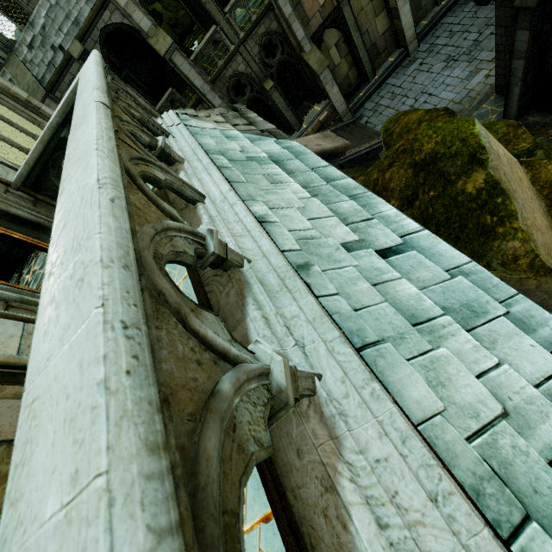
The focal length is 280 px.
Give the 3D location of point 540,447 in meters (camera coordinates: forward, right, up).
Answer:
(1.34, 1.29, -0.83)

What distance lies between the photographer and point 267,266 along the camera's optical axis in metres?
2.01

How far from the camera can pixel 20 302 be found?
9.77 ft

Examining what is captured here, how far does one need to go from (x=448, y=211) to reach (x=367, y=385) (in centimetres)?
421

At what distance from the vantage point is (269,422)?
1062 millimetres

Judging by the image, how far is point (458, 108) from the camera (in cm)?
1572

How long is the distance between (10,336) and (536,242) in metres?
6.70

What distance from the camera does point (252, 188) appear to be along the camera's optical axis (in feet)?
9.91

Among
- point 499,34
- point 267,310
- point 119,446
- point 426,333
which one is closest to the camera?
point 119,446

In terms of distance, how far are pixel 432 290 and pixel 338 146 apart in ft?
11.4

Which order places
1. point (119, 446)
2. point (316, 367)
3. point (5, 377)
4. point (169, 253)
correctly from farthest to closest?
point (5, 377) → point (316, 367) → point (169, 253) → point (119, 446)

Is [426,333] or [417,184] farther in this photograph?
[417,184]

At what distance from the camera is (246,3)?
47.6 ft

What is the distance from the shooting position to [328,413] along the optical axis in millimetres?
1265

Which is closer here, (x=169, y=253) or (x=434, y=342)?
(x=169, y=253)

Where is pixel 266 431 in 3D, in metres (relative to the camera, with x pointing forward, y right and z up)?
(0.89, -0.03, -0.50)

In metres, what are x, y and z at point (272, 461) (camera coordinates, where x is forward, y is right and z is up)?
(1.37, -0.02, -0.92)

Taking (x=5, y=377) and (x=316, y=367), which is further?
(x=5, y=377)

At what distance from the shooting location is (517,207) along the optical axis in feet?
13.2

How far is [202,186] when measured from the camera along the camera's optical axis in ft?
9.19

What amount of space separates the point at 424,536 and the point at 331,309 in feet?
3.53

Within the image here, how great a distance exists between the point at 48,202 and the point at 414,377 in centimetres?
566

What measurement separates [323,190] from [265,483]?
9.58ft
